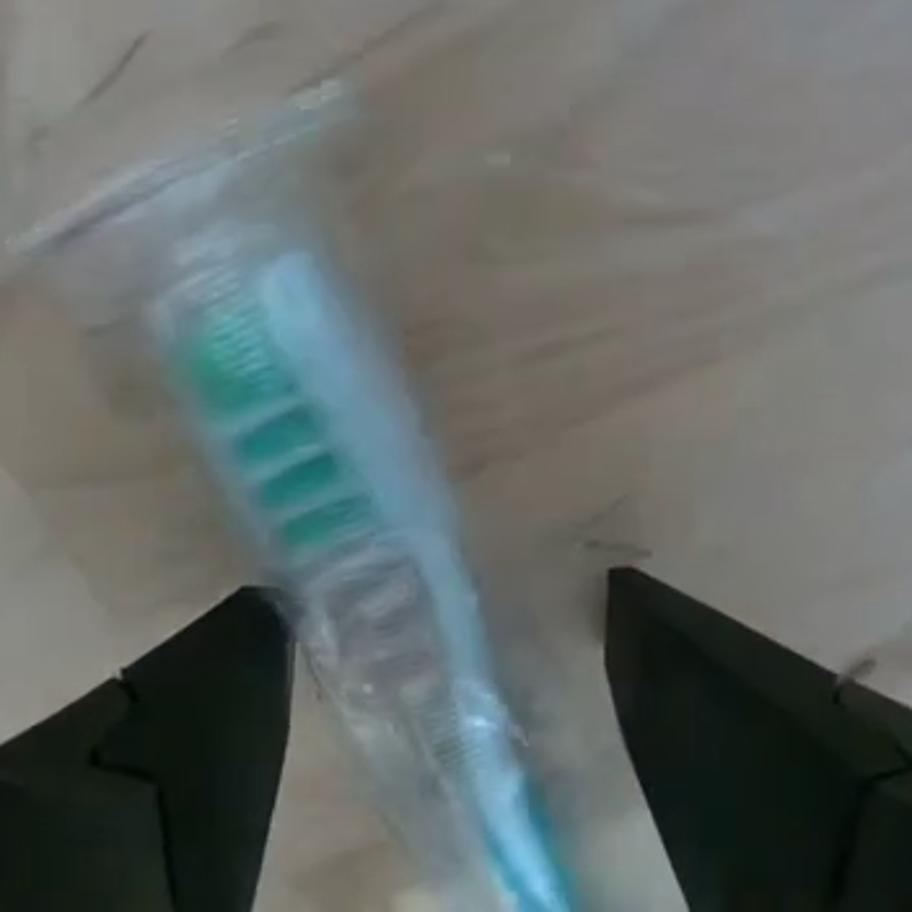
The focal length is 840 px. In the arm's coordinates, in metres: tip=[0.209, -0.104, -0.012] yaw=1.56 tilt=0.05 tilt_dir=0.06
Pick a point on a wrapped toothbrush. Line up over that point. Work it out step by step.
Wrapped toothbrush: at (309, 498)
Going straight down, the gripper lands at: (446, 597)
Gap right in the image ≈ -0.018 m
Gap up in the image ≈ 0.014 m
Image right, in the arm's axes = (cos(yaw), sin(yaw)) = (cos(1.56), sin(1.56)) = (0.011, 1.000)
Image up, in the arm's axes = (-sin(yaw), cos(yaw)) = (-1.000, 0.011)
Move = gap right * image right + gap up * image up = -0.018 * (0.011, 1.000) + 0.014 * (-1.000, 0.011) = (-0.014, -0.018) m
Goal = tip + move = (0.209, -0.104) + (-0.014, -0.018) = (0.195, -0.122) m
Length of the move = sqrt((-0.014)^2 + (-0.018)^2) = 0.023 m
Already lined up (within 0.02 m)? 0.023 >= 0.02, so no
